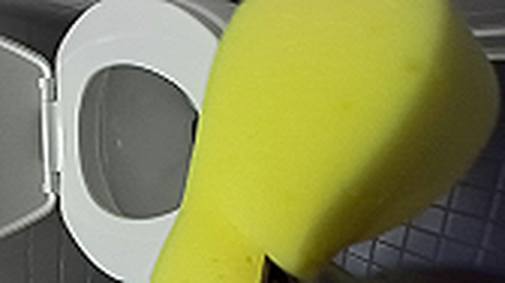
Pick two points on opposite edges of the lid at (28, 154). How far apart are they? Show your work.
Physical size ≈ 30.3 cm
Edges: (28, 49), (28, 224)
Size in pixels = 224 - 49 = 175 px
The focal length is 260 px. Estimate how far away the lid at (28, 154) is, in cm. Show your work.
Distance = focal length · physical size / size in pixels = 260 · 30.3 / 175 = 45.0 cm
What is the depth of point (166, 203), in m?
0.471
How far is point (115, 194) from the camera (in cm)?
47.0
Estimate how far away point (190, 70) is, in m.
0.291
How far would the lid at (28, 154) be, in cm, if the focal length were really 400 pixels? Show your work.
Distance = focal length · physical size / size in pixels = 400 · 30.3 / 175 = 69.3 cm
